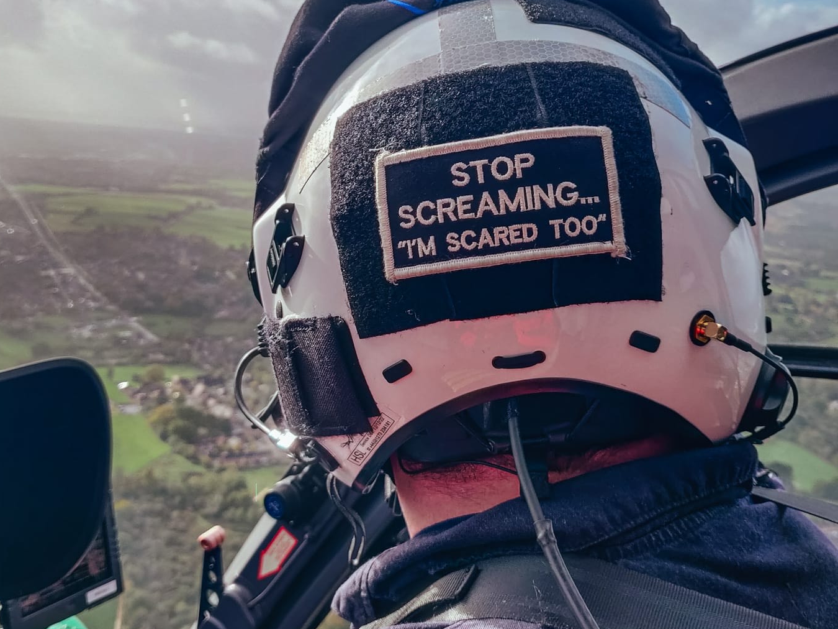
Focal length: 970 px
Tell me how far into the scene the warning placard sits, measured from the camera. A rough figure will do. Spell it out.
forty-four centimetres
Width of the black velcro panel on helmet @ (486, 120) please. A rough figure will do. Spell it out.
sixteen centimetres
Does the width of the white helmet @ (509, 242) exceed 10 centimetres? Write 1 for yes and 0 for no.
1
How long is the warning placard, measured along its longest visible side? A rough figure will do. Spell it out.
eleven centimetres
Guess how far the white helmet @ (509, 242) is from the lens. A rough figure will do. Spell it out.
forty-five centimetres
In this picture, how far from the camera is the black velcro panel on helmet @ (486, 120)? A rough figure will do. Spell it out.
forty-five centimetres
What distance is there between the black velcro panel on helmet @ (486, 120) and the warning placard @ (499, 199)? A rough figure will do. Spell it out.
four centimetres
